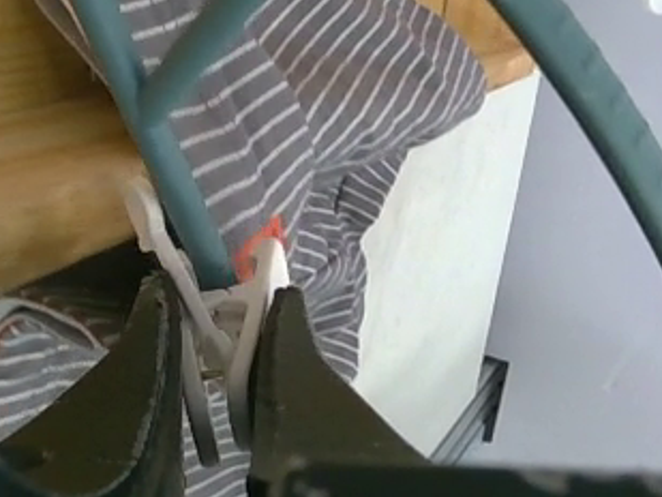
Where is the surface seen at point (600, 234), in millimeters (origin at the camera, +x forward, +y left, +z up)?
(760, -237, 13)

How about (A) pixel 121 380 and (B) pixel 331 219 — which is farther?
(B) pixel 331 219

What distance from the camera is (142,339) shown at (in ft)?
0.356

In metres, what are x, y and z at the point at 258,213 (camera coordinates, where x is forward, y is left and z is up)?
(0.183, 0.016, 0.008)

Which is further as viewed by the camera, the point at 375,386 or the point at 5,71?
the point at 375,386

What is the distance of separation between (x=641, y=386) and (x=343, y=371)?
0.502 metres

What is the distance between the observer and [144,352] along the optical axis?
0.106 m

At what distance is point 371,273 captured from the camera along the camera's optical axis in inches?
17.89

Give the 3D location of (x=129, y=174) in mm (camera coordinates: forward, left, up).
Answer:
(166, 40, 15)

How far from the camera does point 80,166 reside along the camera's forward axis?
16.1 cm

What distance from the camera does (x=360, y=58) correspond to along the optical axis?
267 millimetres

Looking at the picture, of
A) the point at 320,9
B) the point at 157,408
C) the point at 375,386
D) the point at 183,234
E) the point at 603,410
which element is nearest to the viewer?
the point at 157,408

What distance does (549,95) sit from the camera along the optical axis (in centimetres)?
74.1

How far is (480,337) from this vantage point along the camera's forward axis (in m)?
0.743

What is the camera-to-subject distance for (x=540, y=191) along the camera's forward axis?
77.2 cm

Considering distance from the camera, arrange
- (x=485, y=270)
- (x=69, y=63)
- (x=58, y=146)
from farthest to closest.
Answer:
(x=485, y=270) → (x=69, y=63) → (x=58, y=146)

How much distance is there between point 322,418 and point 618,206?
0.707 meters

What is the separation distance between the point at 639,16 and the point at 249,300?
2.135 feet

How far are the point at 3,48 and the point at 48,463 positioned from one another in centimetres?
13.8

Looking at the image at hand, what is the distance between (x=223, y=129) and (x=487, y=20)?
257 millimetres

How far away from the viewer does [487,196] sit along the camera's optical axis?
24.43 inches

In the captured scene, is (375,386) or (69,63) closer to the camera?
(69,63)

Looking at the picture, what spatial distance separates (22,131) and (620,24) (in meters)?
0.625
